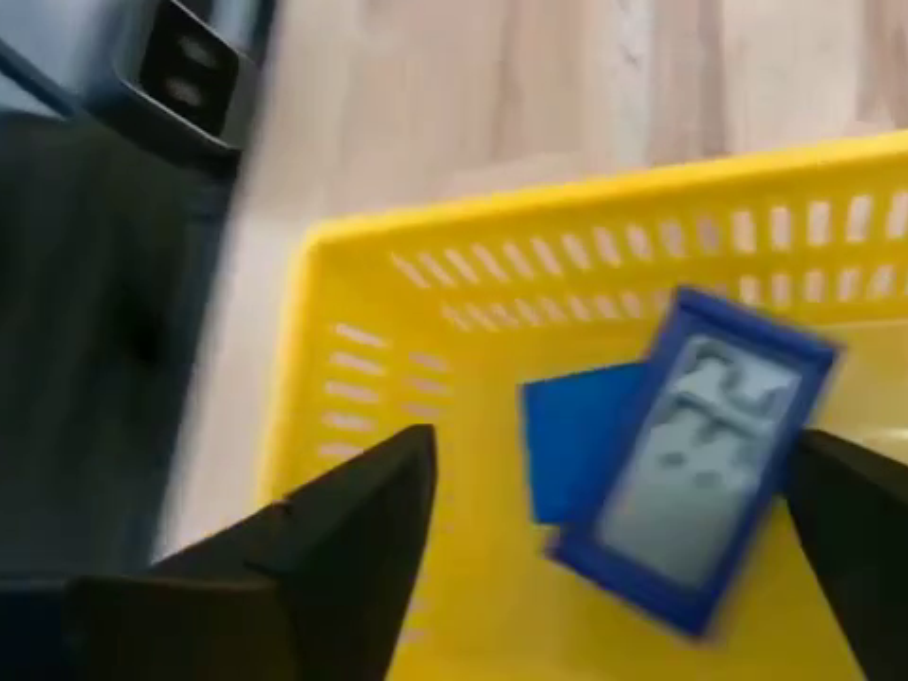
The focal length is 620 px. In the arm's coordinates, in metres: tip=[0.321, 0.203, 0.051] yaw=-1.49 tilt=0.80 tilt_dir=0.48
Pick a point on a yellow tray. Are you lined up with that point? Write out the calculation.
Yellow tray: pixel (509, 248)
Spot straight below the gripper: (668, 490)
Error right in the image ≈ -0.023 m
Error up in the image ≈ 0.049 m
Image right, in the arm's axes = (cos(yaw), sin(yaw)) = (cos(-1.49), sin(-1.49)) = (0.081, -0.997)
Image up, in the arm's axes = (-sin(yaw), cos(yaw)) = (0.997, 0.081)
Move = error right · image right + error up · image up = -0.023 · (0.081, -0.997) + 0.049 · (0.997, 0.081) = (0.047, 0.027) m
New position = tip + move = (0.321, 0.203) + (0.047, 0.027) = (0.368, 0.230) m
Length of the move = √(0.047² + 0.027²) = 0.054 m
Lined up (within 0.02 m)? 0.054 ≥ 0.02, so no
